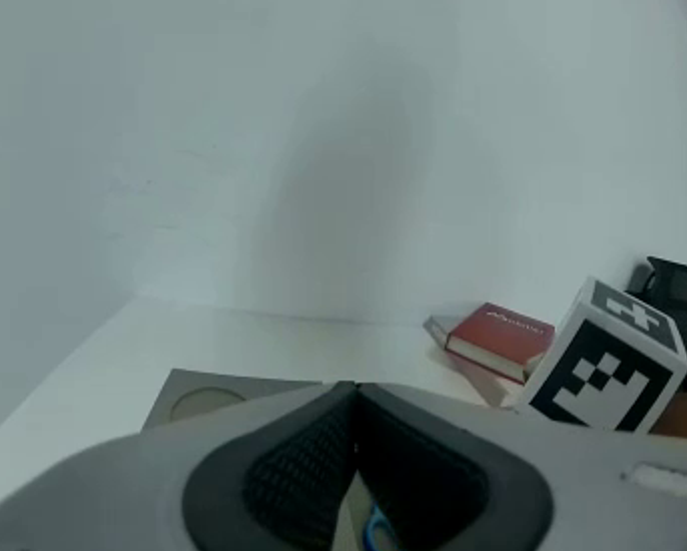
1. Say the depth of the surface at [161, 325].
47.8cm.
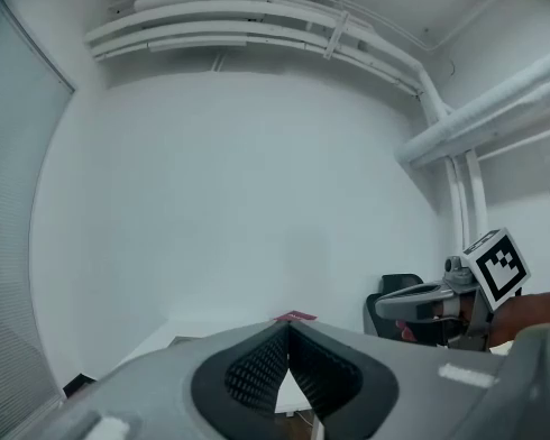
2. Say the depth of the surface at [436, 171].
129.7cm.
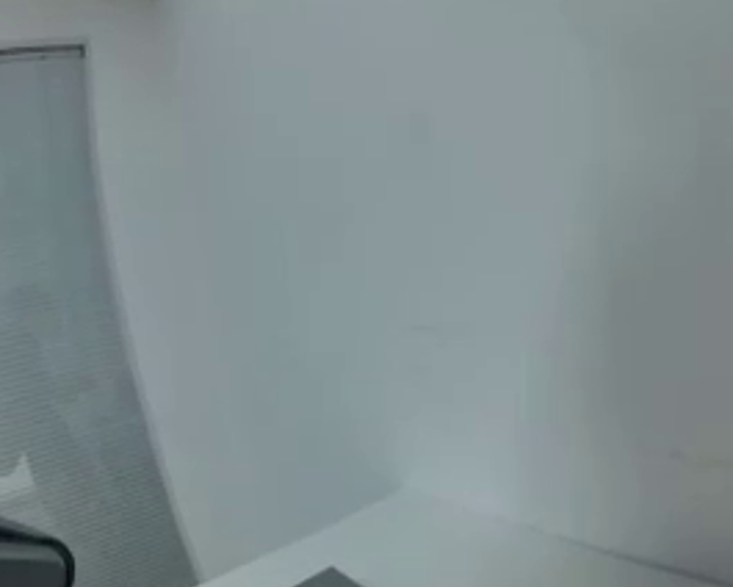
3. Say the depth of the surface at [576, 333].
43.8cm.
